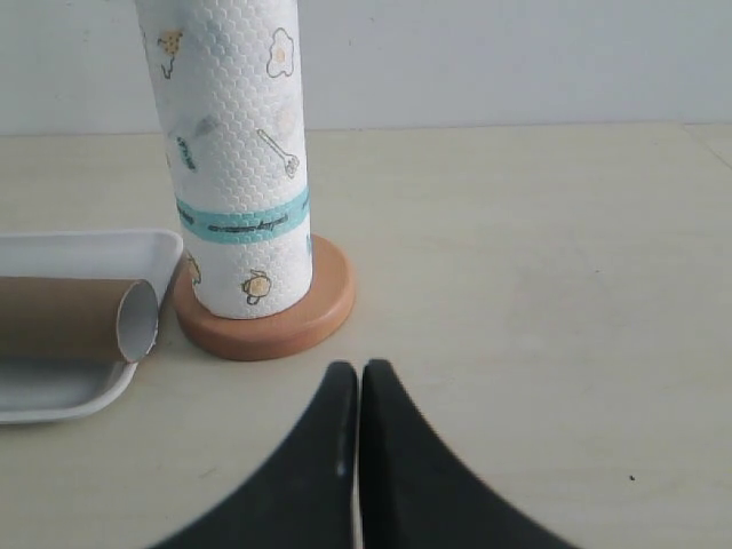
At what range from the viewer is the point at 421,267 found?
44.5 cm

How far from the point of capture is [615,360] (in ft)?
1.174

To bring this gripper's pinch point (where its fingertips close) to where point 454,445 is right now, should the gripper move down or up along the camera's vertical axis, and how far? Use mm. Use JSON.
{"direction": "down", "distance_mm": 75}

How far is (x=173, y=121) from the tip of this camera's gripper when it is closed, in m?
0.215

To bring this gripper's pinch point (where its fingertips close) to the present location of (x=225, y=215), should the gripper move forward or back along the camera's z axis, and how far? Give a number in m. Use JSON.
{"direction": "forward", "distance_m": 0.195}

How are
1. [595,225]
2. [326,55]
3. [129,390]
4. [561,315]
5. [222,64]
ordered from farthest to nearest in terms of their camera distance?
[326,55]
[595,225]
[561,315]
[129,390]
[222,64]

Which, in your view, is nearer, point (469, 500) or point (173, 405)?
point (469, 500)

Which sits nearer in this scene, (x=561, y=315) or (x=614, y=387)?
(x=614, y=387)

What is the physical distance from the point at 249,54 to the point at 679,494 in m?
0.300

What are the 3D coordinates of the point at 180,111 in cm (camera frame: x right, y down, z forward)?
(-9.1, -6.9, 28.0)

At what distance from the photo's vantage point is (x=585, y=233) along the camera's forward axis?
0.477 m

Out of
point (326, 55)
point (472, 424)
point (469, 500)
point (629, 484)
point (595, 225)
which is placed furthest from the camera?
point (326, 55)

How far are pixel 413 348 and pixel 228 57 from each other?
0.211 m

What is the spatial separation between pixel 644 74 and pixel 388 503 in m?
0.675

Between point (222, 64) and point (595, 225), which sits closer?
point (222, 64)

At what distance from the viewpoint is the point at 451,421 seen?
32.2 centimetres

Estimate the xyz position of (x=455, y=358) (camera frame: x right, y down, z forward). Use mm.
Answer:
(59, 69, 362)

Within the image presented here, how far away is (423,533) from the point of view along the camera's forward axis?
6.1 cm

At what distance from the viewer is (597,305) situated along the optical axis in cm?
40.1

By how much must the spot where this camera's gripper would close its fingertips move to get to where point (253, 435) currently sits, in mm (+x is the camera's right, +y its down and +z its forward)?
(-62, 72, 198)

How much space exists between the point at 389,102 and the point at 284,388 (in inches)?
15.88

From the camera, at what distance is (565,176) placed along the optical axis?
0.563 meters

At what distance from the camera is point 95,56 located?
0.620 meters

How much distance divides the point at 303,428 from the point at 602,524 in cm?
24.4

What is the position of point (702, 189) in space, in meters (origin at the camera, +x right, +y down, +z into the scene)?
(0.318, -0.058, 0.535)

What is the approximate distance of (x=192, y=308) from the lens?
1.240 ft

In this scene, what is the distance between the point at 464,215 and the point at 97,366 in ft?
1.039
